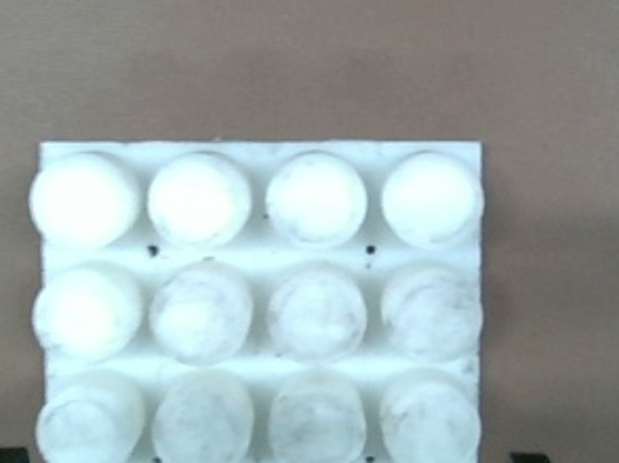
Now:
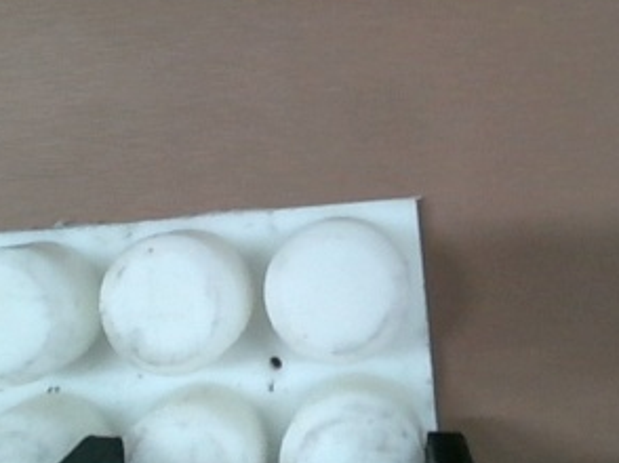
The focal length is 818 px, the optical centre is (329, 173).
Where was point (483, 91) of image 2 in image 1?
out of view
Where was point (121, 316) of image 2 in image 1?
moved
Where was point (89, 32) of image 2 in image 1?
out of view
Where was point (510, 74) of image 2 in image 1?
out of view
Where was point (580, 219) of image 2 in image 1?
[1, 163]
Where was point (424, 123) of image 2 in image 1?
out of view
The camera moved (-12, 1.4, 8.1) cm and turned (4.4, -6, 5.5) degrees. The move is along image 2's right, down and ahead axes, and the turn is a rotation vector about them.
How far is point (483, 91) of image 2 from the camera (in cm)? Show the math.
In image 1: out of view, so can't triangulate
Depth ≈ 16.7 cm
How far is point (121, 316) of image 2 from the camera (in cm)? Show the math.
In image 1: it moved, so can't triangulate
Depth ≈ 15.0 cm
